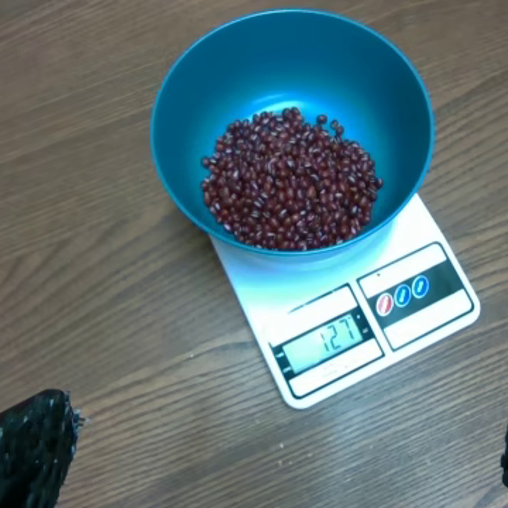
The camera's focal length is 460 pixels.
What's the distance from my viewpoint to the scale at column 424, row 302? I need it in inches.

about 12.7 inches

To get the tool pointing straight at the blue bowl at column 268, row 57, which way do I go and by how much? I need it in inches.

0.8 inches left and 2.2 inches up

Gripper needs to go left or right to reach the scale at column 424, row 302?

right

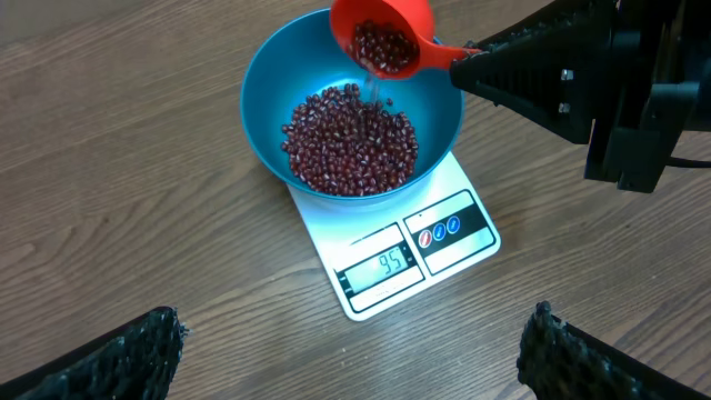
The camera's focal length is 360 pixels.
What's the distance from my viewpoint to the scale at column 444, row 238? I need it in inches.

about 12.6 inches

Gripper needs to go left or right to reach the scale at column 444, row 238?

right

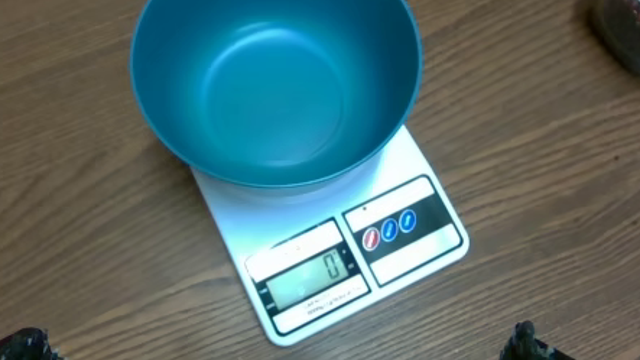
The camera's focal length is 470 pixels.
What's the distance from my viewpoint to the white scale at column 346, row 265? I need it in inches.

about 12.4 inches

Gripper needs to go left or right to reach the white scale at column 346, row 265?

right

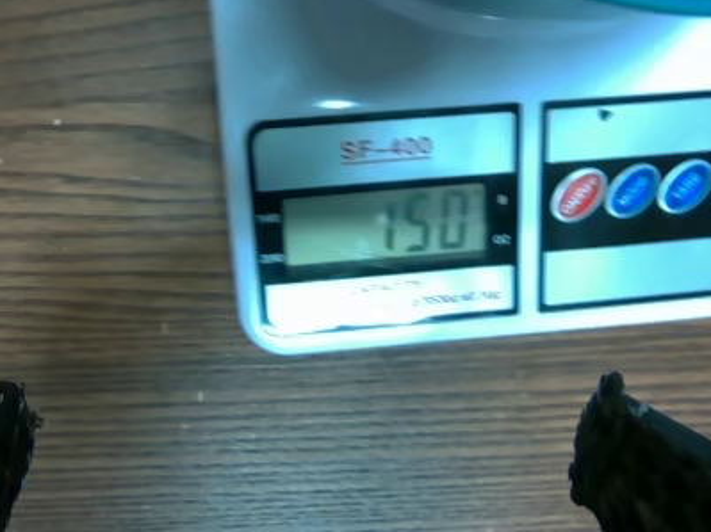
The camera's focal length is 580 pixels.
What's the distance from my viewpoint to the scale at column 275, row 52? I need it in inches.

about 5.6 inches

